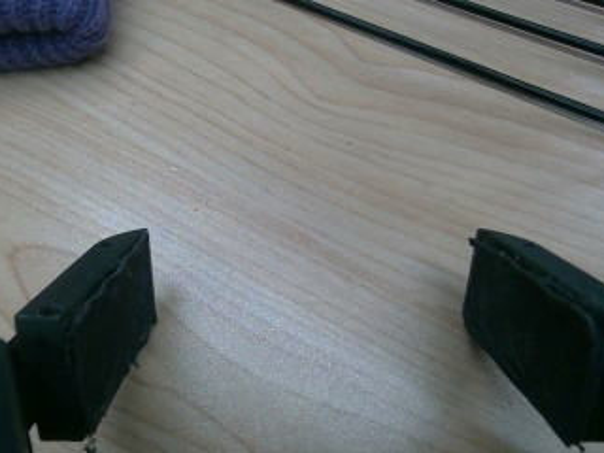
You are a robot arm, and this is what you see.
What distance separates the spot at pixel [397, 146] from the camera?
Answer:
0.130 m
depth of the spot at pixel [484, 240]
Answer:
0.085 m
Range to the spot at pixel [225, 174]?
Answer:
0.122 m
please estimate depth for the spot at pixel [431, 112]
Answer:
0.138 m
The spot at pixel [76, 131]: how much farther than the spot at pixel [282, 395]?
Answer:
0.034 m
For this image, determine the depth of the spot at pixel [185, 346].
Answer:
0.097 m
